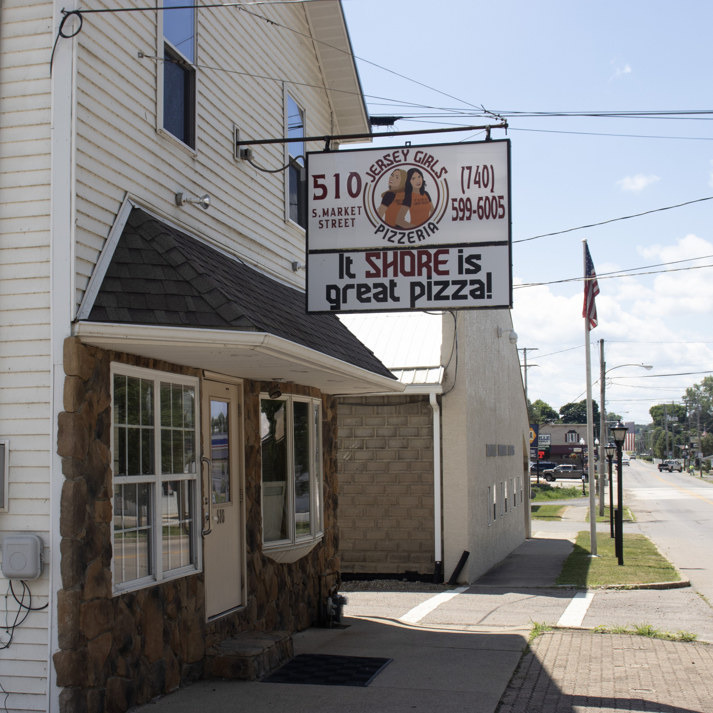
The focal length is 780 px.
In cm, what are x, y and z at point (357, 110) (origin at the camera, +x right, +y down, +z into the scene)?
(2, -380, 1211)

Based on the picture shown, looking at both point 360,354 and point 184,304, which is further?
point 360,354

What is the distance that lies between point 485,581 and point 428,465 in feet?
8.45

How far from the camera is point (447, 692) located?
6.38 metres

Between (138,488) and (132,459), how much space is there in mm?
246

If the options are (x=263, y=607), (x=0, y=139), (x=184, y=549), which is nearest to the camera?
(x=0, y=139)

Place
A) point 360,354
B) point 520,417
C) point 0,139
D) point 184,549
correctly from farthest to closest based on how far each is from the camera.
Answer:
point 520,417 > point 360,354 > point 184,549 > point 0,139

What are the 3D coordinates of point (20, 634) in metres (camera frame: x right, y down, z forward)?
(-2.17, 1.79, 5.06)

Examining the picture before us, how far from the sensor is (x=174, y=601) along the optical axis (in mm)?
6273

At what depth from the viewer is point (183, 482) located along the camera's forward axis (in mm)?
6566

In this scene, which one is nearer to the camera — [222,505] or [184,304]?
[184,304]

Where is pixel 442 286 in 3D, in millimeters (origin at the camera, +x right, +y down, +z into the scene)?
(741, -606, 6754)

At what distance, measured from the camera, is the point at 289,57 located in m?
10.3

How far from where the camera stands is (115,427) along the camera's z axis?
5590 millimetres

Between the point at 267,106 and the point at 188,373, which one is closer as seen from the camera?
the point at 188,373

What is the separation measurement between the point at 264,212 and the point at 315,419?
2533 millimetres

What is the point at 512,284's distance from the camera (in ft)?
22.2

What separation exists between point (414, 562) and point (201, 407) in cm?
819

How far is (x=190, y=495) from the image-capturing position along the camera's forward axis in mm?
6668

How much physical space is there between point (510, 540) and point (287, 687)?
14972 mm

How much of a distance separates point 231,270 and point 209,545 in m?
2.50

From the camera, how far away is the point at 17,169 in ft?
17.7

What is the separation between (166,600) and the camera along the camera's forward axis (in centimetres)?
614
